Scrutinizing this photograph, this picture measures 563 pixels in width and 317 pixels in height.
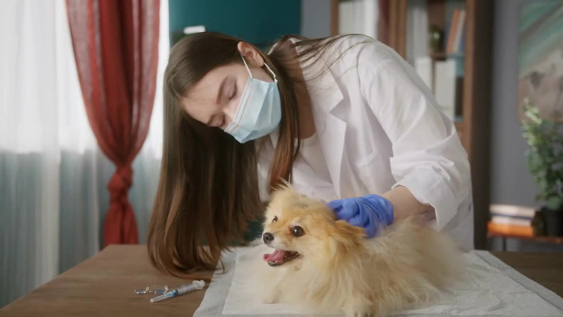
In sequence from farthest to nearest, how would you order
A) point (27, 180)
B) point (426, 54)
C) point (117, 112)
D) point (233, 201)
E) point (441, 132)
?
point (426, 54) → point (117, 112) → point (27, 180) → point (233, 201) → point (441, 132)

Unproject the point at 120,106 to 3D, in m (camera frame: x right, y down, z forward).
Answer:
(-0.97, -0.32, 2.86)

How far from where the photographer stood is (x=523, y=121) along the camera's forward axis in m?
3.45

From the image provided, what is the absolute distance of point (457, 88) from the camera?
11.0ft

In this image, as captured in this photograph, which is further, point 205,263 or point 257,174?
point 257,174

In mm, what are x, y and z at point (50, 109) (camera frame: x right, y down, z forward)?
(-1239, -261, 2529)

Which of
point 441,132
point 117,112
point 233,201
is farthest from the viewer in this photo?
point 117,112

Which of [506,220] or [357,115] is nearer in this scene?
[357,115]

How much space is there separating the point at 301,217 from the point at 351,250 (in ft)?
0.38

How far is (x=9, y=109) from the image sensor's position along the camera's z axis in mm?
2297

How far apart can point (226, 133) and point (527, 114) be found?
8.25 feet

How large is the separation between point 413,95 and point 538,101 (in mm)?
2717

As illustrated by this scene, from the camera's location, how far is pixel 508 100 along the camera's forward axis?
11.7 ft

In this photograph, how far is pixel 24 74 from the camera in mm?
2416

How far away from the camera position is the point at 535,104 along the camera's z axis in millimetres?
3469

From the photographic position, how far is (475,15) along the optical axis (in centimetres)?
326

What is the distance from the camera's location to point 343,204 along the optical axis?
1.01 m

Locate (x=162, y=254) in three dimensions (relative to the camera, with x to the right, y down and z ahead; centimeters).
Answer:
(-32, 26, 127)

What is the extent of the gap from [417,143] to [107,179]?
2.28m

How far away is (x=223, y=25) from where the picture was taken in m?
3.58

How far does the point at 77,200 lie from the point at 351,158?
6.26 feet

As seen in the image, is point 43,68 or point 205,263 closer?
point 205,263

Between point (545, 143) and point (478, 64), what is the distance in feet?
2.34
